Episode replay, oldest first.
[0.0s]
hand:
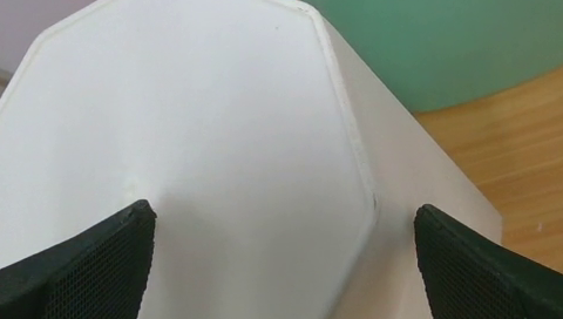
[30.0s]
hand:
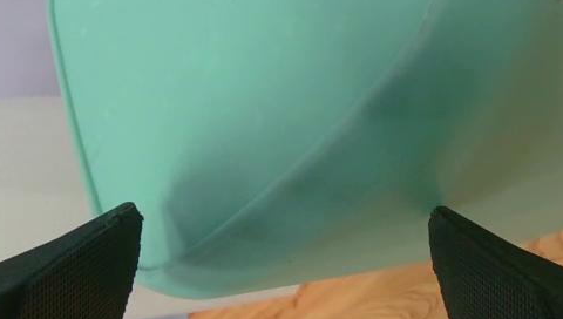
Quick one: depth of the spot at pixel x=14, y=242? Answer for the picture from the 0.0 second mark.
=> 174 millimeters
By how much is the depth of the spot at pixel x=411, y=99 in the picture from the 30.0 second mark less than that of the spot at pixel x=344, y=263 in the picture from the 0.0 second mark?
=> 23 millimeters
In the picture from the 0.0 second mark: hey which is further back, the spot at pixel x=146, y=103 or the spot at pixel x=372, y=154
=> the spot at pixel x=146, y=103
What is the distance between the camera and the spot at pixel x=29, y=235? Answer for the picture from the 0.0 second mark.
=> 172 millimeters
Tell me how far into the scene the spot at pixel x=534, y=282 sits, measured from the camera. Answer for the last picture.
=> 87 millimeters
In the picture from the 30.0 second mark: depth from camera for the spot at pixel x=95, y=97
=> 173 millimeters
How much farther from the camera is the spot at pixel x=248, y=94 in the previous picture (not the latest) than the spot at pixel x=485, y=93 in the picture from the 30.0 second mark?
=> 46 millimeters
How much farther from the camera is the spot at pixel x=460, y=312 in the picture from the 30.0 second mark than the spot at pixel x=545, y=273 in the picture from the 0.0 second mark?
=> 31 millimeters
